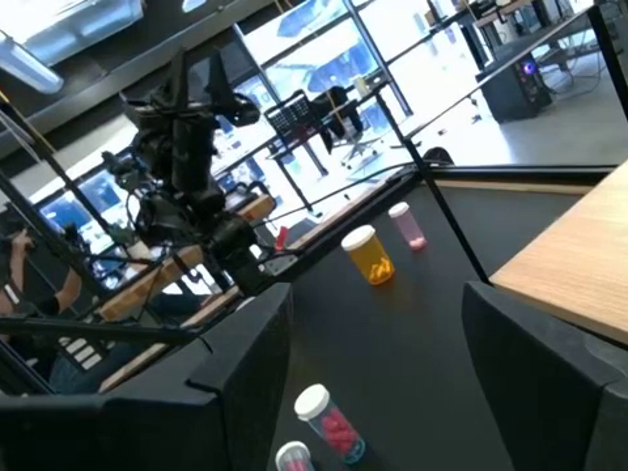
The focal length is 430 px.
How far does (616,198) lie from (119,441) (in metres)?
0.384

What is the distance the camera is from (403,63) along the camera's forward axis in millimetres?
3546

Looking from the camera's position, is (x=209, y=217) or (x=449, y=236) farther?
(x=209, y=217)

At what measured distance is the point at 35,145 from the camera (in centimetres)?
344.9

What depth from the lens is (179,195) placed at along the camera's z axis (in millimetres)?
662

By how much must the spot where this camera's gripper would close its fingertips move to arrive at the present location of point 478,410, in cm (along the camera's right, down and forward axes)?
(9.4, 10.2, 17.6)

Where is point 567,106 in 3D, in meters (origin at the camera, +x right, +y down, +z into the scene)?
(1.890, -0.963, 3.021)

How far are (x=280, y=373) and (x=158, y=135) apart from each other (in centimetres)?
60.5

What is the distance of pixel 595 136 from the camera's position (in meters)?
2.384

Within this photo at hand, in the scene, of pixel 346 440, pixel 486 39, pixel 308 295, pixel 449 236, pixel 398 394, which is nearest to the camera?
pixel 346 440

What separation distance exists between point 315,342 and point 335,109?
336.4cm

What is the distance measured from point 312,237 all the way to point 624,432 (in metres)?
0.773

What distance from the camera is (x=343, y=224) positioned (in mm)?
812

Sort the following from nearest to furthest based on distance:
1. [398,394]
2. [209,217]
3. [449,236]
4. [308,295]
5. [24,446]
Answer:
[24,446] < [398,394] < [449,236] < [308,295] < [209,217]

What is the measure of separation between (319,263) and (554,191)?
0.380 m

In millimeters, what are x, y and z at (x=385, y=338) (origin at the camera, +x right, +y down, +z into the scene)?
(71, 102, 419)

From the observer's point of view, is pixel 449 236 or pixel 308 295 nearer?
pixel 449 236

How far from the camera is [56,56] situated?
3455 millimetres

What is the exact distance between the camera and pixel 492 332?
8.7 centimetres

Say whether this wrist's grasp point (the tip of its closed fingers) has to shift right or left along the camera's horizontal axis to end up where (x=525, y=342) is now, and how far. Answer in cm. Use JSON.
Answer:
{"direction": "right", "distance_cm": 1.9}

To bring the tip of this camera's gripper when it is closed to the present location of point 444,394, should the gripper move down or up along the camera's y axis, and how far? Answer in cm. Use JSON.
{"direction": "down", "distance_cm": 10.2}

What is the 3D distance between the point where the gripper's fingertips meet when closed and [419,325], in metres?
0.317

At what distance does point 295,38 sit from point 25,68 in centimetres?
207.8

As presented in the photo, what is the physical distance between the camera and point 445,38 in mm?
3476

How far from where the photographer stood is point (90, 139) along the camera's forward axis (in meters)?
3.630

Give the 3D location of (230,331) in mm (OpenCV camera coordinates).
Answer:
(-15, 17, 79)

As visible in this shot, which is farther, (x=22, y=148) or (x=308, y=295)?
(x=22, y=148)
